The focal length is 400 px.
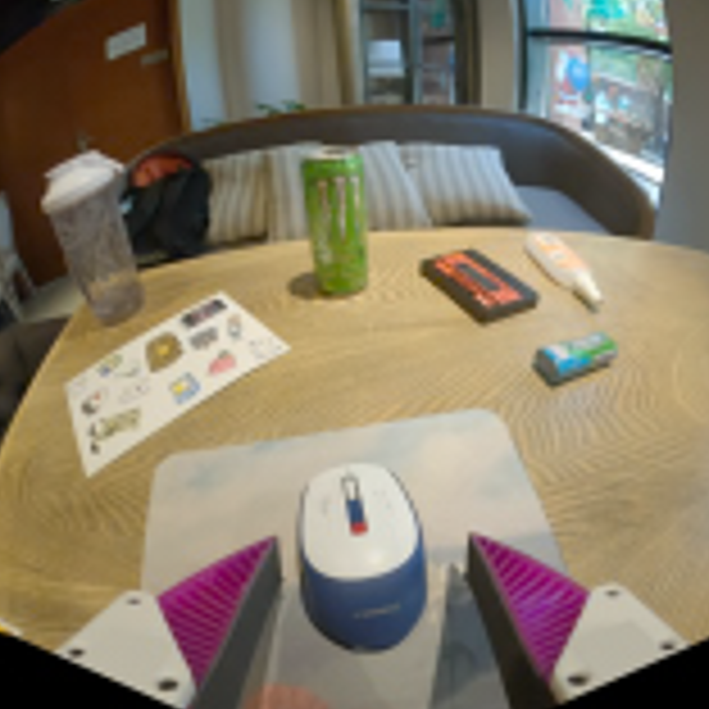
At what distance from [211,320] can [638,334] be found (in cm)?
46.8

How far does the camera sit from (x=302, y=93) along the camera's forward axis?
230.8cm

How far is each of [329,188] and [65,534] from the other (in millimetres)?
373

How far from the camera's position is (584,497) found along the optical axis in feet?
0.736

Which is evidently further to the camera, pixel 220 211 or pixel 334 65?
pixel 334 65

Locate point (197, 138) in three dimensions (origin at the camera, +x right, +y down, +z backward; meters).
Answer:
(-0.613, -0.861, -1.304)

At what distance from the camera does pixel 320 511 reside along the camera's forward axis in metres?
0.191

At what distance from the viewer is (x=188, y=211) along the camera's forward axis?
3.695 feet

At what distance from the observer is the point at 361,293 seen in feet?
1.407

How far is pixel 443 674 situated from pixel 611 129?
2.127 metres

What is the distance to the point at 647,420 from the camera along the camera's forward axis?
0.265 meters

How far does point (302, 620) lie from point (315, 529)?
0.061 metres

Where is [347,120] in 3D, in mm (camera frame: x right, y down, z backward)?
(-30, -861, -1274)

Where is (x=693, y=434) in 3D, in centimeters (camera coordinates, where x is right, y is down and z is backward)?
(29.8, 6.1, -24.7)

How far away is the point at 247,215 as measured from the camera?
1158 mm

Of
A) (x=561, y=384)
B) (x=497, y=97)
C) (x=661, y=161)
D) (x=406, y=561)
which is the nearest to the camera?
(x=406, y=561)

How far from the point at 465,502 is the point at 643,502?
13.7 centimetres

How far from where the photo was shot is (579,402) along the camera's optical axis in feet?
0.946

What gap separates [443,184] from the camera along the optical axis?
1.117 m

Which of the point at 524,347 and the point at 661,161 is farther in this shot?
the point at 661,161

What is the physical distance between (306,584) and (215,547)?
0.255 ft

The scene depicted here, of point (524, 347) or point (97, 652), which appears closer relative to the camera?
point (97, 652)

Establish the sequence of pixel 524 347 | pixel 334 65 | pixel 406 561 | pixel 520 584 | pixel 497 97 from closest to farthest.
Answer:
pixel 520 584
pixel 406 561
pixel 524 347
pixel 497 97
pixel 334 65
